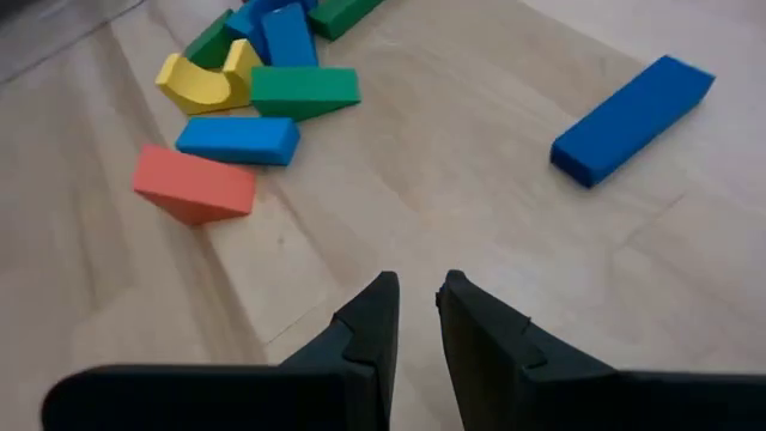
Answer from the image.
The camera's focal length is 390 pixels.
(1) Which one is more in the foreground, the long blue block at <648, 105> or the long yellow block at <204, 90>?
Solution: long blue block
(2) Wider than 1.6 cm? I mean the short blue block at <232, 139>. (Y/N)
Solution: Y
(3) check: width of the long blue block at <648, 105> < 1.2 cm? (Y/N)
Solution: N
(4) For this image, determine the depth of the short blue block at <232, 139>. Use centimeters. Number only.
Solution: 22.6
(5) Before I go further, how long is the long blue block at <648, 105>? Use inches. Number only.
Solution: 2.9
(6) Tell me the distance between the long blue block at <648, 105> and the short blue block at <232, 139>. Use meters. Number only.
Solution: 0.212
